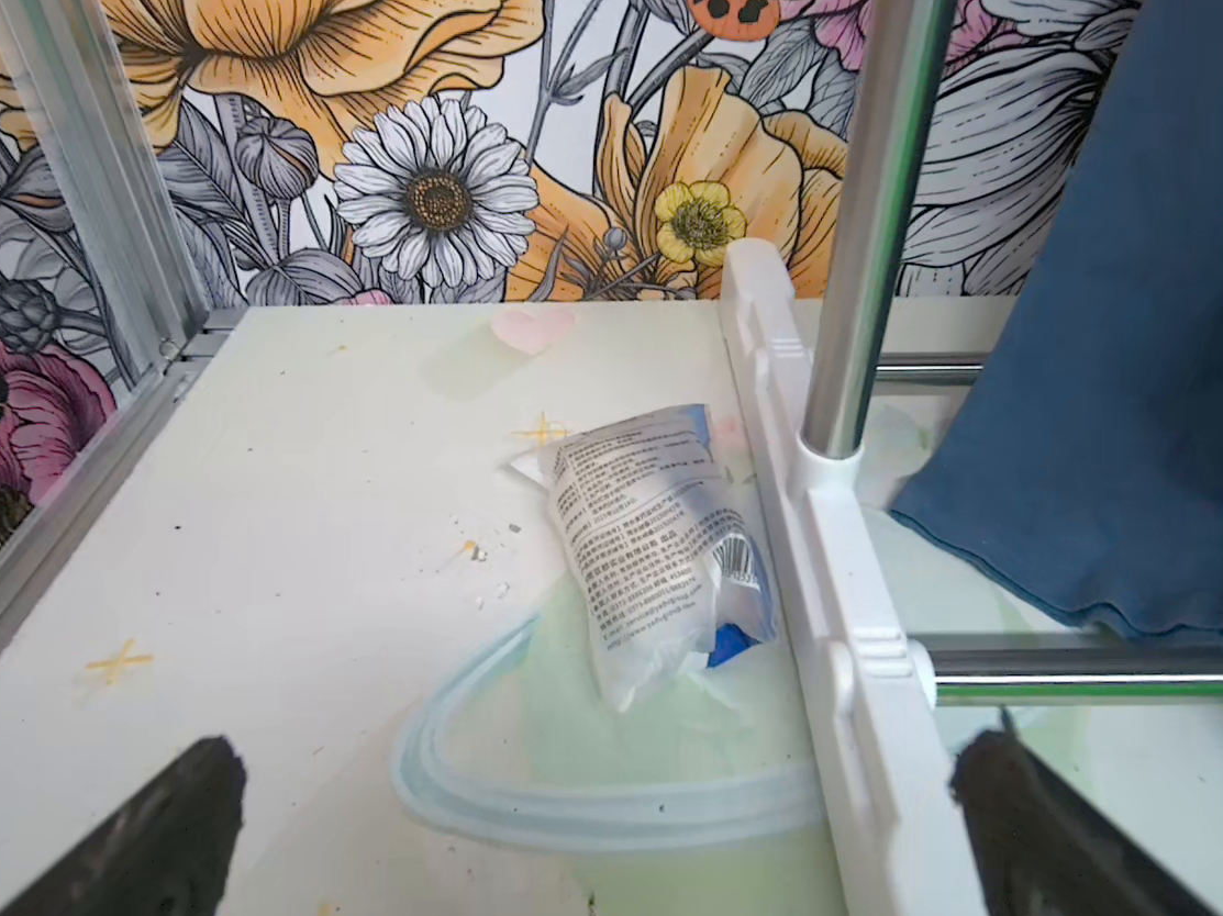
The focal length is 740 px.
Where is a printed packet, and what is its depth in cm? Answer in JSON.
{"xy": [652, 548], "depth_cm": 27.6}
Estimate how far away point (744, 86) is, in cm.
42.7
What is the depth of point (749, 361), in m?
0.373
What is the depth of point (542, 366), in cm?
42.8
